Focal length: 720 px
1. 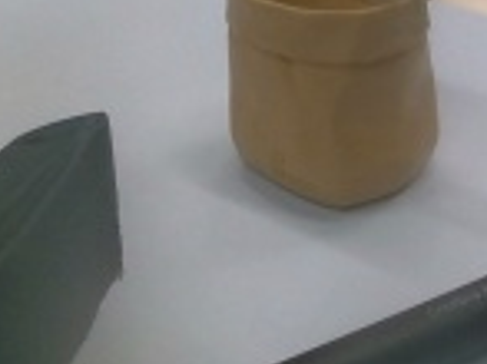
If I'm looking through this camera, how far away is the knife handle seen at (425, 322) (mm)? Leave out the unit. 199
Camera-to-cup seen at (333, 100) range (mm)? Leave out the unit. 245
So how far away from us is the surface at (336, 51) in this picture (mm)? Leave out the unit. 235
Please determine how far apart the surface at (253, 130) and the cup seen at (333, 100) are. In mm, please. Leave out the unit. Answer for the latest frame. 41
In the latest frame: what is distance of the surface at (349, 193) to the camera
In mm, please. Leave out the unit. 261
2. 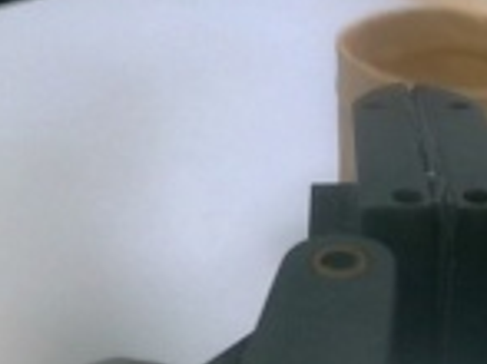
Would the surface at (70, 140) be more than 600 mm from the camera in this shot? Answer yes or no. no
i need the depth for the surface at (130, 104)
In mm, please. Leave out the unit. 371
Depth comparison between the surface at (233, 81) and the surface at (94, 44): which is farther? surface at (94, 44)
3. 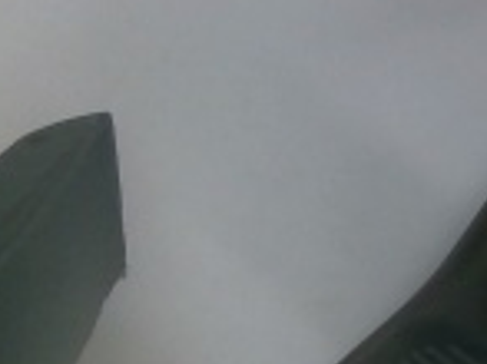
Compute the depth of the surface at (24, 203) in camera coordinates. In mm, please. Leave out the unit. 77
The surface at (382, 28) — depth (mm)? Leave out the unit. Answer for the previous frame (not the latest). 240
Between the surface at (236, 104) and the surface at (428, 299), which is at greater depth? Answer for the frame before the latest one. surface at (236, 104)
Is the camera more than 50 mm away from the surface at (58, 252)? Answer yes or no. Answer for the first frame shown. yes
